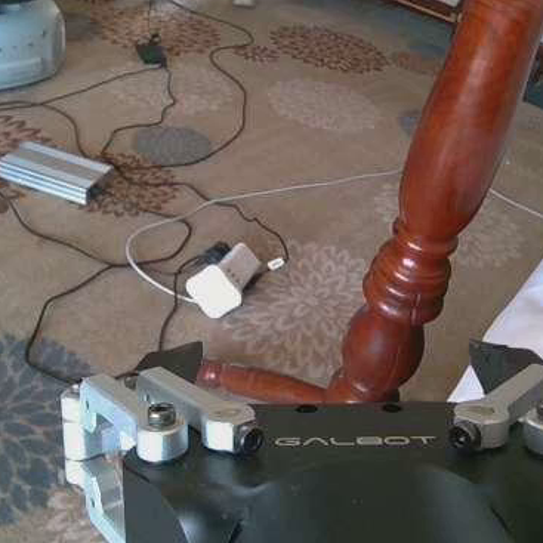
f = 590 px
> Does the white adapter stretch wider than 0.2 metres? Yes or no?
no
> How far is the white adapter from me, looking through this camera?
1.21 metres
